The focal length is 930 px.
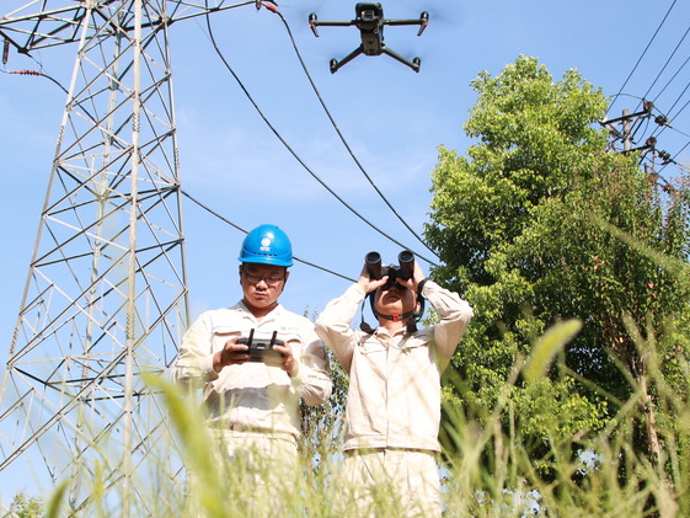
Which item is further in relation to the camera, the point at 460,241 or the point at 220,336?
the point at 460,241

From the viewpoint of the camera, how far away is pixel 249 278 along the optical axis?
13.4 feet

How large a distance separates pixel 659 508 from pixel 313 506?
0.78 metres

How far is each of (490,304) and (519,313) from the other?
0.64 m

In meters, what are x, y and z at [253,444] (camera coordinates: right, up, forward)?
(-0.20, -0.40, 1.96)

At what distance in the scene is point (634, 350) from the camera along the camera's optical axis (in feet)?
49.3

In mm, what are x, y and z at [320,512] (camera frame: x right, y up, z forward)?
(-47, -489, 1760)

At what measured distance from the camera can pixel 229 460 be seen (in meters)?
1.97

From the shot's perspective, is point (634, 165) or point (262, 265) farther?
point (634, 165)

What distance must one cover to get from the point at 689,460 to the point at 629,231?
45.6 ft

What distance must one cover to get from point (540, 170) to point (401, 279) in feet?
47.3

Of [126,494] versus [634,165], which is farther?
[634,165]

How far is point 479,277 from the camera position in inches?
701

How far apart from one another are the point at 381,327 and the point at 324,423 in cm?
49

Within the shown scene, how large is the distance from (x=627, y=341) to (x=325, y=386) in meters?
12.5

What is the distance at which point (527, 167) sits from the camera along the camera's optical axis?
58.8 ft

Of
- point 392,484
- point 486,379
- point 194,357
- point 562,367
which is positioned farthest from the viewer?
point 486,379

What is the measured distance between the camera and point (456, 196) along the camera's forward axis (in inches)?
703

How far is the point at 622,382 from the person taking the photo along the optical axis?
15.9 m

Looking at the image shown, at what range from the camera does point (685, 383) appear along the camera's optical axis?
1.65 metres

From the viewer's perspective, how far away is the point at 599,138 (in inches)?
743

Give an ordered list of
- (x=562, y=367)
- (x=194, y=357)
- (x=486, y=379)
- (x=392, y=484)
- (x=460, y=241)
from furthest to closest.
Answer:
(x=460, y=241) → (x=486, y=379) → (x=194, y=357) → (x=392, y=484) → (x=562, y=367)

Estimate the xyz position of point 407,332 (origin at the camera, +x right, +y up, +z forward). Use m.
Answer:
(0.28, -0.33, 4.06)
